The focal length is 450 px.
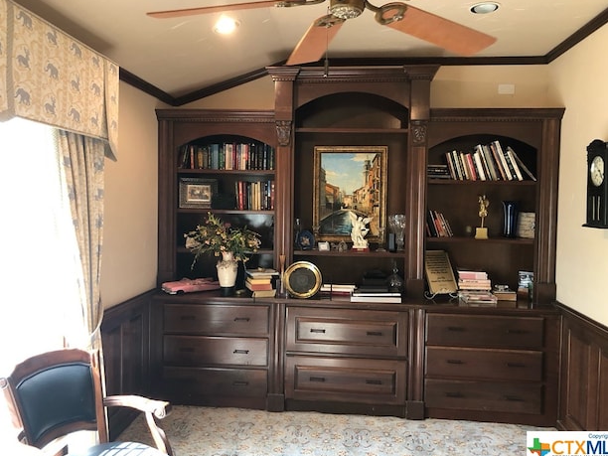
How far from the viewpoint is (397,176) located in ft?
12.0

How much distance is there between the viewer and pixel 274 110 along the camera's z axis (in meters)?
3.34

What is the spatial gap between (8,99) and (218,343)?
2185 mm

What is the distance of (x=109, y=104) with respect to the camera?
2418 mm

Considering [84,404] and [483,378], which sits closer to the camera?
[84,404]

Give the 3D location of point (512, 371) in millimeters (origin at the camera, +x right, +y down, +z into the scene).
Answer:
(1459, 1003, 3157)

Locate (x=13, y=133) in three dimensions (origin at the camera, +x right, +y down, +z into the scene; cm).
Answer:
(-130, -42, 199)

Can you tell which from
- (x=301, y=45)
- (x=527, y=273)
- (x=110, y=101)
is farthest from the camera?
(x=527, y=273)

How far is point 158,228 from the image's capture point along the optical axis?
3542 mm

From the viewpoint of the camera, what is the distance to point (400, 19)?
1.51 m

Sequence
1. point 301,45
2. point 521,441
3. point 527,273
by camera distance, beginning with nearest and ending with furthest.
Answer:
point 301,45, point 521,441, point 527,273

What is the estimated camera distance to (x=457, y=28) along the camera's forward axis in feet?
5.31

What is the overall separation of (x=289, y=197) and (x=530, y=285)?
6.40 ft

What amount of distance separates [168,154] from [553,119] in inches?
113

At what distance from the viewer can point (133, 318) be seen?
3137 millimetres

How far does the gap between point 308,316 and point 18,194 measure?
6.54 ft

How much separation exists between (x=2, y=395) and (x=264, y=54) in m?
2.71

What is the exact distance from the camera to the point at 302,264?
11.0ft

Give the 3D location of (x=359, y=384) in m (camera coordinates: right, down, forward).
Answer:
(0.40, 1.13, 3.25)

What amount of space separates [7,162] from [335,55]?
96.5 inches

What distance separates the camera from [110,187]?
2831 mm

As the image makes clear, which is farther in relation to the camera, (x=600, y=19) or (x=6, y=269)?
(x=600, y=19)

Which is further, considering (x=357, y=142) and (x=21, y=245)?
(x=357, y=142)
